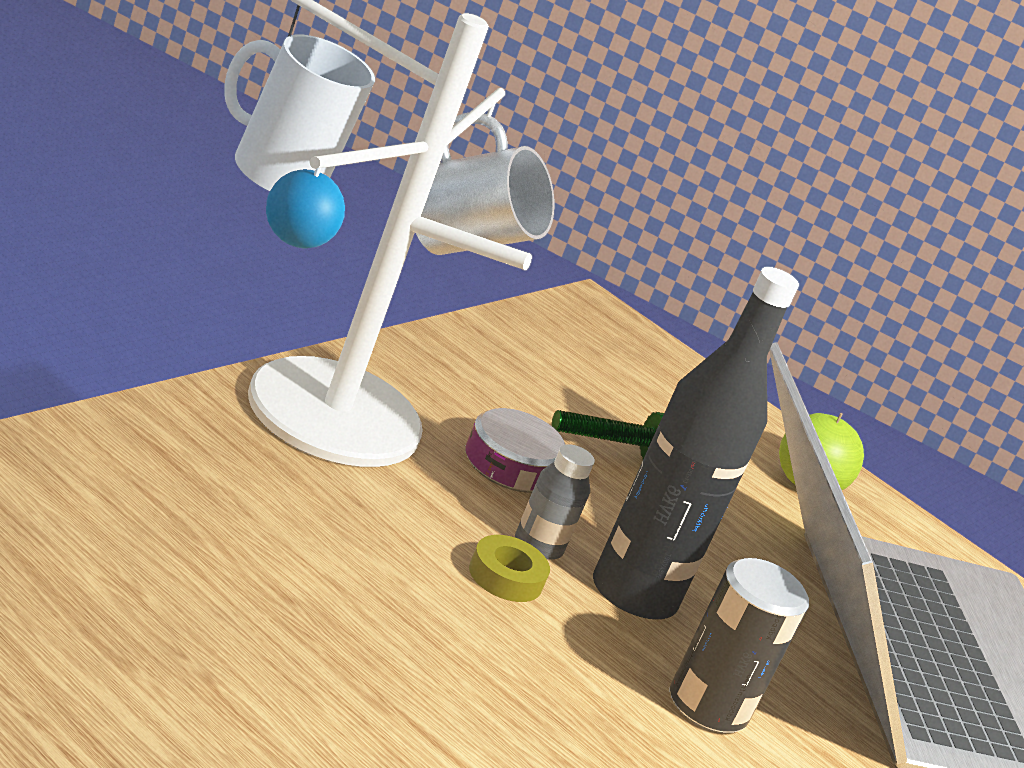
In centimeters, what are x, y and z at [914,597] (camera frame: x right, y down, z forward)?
(35.5, 18.8, 174.3)

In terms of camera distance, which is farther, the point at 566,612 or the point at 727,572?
the point at 566,612

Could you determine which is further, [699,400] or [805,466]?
[805,466]

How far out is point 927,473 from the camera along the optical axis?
166.65 inches

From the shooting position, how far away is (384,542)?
1.56 meters

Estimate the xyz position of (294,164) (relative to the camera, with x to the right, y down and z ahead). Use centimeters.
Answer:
(-17.6, -17.8, 160.0)

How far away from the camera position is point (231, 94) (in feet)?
5.36

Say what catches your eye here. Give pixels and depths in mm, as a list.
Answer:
- can [512,447]: 1681 mm
- bolt [608,428]: 1783 mm

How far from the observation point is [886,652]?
1.47 meters

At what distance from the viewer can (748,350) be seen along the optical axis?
1498mm

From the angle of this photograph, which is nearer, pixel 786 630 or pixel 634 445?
pixel 786 630

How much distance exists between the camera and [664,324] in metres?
4.42

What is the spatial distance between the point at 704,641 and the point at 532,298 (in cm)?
64.0

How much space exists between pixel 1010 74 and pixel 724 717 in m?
2.83

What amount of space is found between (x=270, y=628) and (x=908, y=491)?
2.90 meters

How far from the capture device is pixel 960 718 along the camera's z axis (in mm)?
1601

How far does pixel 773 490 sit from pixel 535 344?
0.909 ft

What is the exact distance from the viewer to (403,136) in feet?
15.11
